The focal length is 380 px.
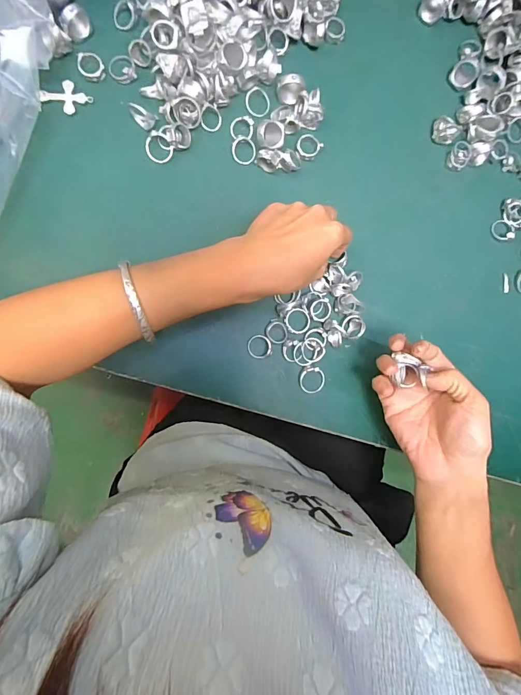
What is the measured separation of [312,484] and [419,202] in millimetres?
309

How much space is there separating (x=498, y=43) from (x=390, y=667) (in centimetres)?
55.3

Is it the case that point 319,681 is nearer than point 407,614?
Yes

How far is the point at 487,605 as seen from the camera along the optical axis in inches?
12.54

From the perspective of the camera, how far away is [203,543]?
21.1cm

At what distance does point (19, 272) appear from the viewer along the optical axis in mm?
322

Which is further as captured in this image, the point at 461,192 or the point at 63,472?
the point at 63,472

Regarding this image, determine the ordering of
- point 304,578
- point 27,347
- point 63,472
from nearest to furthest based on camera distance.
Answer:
point 304,578
point 27,347
point 63,472

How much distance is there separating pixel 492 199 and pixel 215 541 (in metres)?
0.431

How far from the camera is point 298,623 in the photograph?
0.194 meters

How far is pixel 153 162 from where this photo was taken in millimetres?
346

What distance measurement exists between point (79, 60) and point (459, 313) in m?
0.432

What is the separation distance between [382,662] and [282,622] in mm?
57

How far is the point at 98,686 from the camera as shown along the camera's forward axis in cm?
15.5

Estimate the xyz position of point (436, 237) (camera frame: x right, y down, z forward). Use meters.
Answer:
(0.185, -0.116, 0.396)

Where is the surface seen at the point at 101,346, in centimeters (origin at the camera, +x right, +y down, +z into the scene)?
(-11.1, -0.1, 26.5)

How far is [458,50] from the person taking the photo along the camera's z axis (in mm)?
400

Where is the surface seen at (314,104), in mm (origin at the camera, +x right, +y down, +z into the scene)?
(51, -229, 355)

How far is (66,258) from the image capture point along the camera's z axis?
335 mm

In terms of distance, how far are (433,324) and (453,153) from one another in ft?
0.578

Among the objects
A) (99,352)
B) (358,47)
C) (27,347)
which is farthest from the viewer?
(358,47)

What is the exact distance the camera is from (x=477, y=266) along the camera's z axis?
401 millimetres

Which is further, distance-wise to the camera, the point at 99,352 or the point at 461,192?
the point at 461,192
